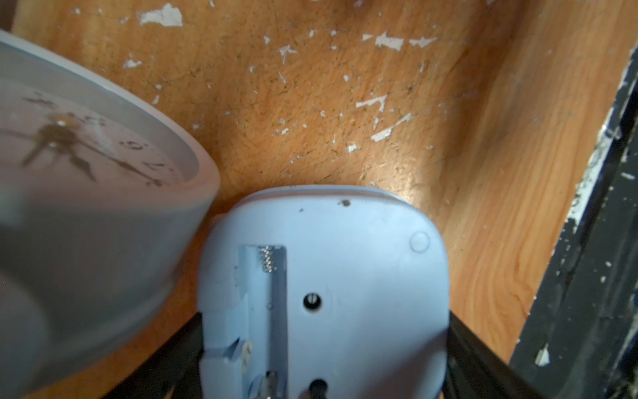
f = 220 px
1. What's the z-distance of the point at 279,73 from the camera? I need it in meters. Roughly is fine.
0.11 meters
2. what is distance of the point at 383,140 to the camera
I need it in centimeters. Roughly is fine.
11 centimeters
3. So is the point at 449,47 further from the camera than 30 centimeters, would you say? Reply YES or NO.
NO
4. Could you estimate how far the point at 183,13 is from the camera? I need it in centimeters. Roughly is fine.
10 centimeters
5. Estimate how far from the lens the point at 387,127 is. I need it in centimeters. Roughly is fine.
11 centimeters
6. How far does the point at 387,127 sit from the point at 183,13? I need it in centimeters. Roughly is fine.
11 centimeters
